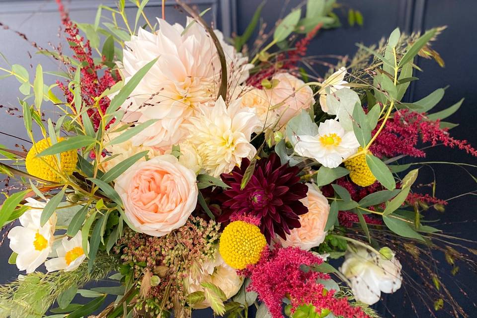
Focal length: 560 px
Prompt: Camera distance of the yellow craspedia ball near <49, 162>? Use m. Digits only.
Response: 0.463

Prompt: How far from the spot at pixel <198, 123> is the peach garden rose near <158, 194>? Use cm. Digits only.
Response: 7.7

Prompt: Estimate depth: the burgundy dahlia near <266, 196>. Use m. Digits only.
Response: 0.520

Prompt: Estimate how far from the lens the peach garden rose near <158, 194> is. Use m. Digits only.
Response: 0.502

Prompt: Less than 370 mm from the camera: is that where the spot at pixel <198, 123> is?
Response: no

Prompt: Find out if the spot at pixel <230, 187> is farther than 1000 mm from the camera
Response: no

